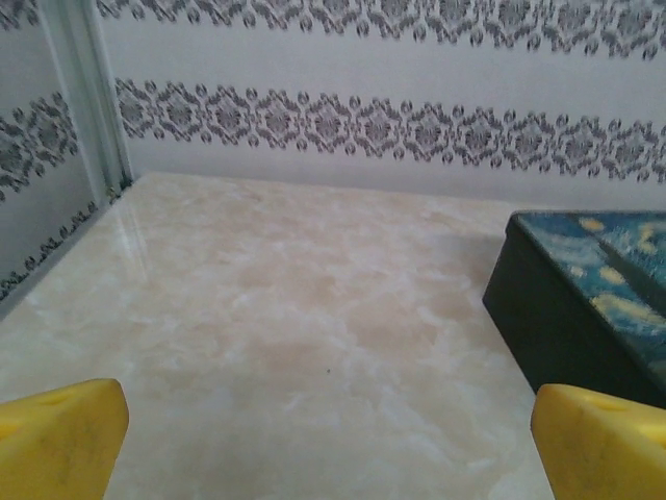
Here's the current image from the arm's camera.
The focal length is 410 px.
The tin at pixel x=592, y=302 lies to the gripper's right.
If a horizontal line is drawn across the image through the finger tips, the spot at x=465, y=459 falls below it.
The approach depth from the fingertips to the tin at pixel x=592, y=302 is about 12.9 centimetres.
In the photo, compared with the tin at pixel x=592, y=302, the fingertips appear lower.
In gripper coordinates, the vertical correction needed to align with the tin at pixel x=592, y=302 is 5.6 centimetres down.
